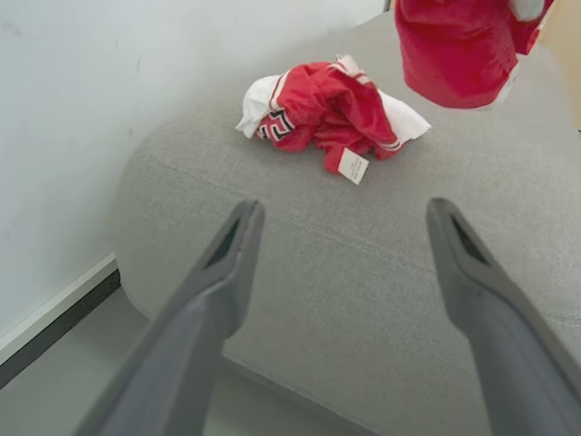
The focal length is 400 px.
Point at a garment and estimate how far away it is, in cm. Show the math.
Pixel: (319, 106)
Opposite edges: (322, 148), (357, 64)
Apparent size = sqrt((357 - 322)^2 + (148 - 64)^2) = 91 px
Physical size ≈ 9.2 cm
Depth = focal length * physical size / apparent size = 400 * 9.2 / 91 = 40.4 cm
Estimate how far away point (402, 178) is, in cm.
41.8
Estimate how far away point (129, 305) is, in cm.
63.7
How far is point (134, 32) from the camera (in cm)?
53.0
